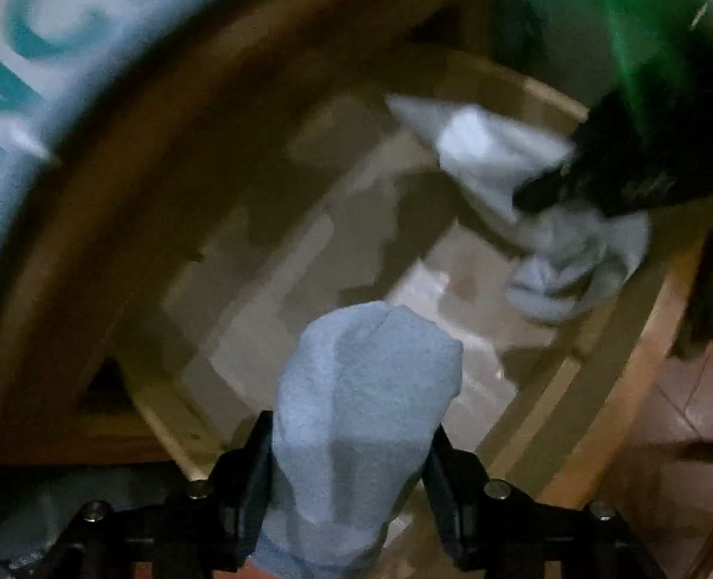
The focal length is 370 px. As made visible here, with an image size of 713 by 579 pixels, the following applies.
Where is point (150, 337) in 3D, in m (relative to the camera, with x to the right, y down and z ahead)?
(-0.190, 0.041, 0.297)

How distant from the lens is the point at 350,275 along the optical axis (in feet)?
0.976

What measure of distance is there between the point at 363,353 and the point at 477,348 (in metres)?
0.176

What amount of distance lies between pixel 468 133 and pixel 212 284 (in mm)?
250

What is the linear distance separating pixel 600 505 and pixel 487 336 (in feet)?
0.654

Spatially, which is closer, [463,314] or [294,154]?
[463,314]

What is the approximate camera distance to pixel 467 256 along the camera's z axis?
280mm

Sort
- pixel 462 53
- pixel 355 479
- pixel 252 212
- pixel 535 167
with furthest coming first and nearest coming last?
1. pixel 252 212
2. pixel 462 53
3. pixel 535 167
4. pixel 355 479

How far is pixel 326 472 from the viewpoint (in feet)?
0.307

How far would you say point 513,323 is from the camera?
255mm

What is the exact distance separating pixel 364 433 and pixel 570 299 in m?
0.200

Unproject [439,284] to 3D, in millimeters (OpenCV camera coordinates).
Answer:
(64, -4, 278)

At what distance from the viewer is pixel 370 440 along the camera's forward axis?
97mm

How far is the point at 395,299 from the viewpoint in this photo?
0.282 metres

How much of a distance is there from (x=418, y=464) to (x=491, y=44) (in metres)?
0.309

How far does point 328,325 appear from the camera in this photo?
4.28 inches

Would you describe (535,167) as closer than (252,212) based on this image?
Yes

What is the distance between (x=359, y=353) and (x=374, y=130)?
0.981 feet

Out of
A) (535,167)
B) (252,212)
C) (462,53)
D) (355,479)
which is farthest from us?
(252,212)

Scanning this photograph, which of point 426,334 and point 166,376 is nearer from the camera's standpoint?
point 426,334

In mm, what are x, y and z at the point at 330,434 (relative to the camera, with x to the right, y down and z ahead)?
(-7, 40, 96)

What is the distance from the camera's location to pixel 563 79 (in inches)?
11.50

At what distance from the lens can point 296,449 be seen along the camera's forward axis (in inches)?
3.79
